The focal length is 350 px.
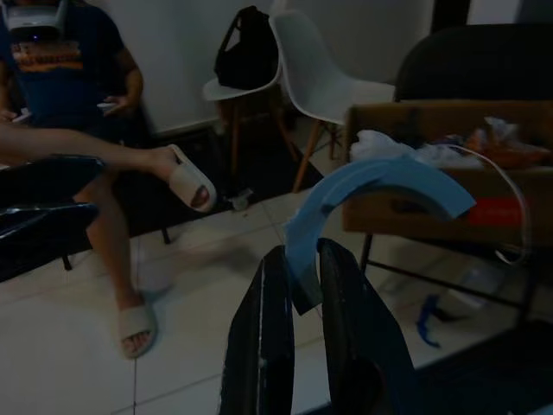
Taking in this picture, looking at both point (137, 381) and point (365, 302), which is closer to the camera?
point (365, 302)

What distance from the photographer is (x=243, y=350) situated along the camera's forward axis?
0.069 meters

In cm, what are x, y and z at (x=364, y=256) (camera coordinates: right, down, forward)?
(25.2, 16.1, 102.6)

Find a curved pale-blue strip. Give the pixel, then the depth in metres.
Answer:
[378, 172], 0.098 metres

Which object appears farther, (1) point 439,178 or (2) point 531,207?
(2) point 531,207

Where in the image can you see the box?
(406, 214)

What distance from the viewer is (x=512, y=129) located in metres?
0.759

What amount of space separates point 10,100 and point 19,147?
429 mm

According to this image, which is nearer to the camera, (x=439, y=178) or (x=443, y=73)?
(x=439, y=178)

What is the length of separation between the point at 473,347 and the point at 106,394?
0.959 meters

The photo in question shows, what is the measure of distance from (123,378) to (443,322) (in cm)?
88.7

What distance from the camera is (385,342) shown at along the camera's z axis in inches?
2.73

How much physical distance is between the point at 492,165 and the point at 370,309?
0.655 metres

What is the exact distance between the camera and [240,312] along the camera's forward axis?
0.080m

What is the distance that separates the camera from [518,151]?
26.74 inches

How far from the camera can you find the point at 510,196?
62.6cm

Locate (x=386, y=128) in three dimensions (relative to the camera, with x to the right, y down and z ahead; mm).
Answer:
(277, -185, 893)

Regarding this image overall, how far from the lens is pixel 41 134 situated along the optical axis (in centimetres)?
89.0

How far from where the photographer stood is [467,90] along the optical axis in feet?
2.865
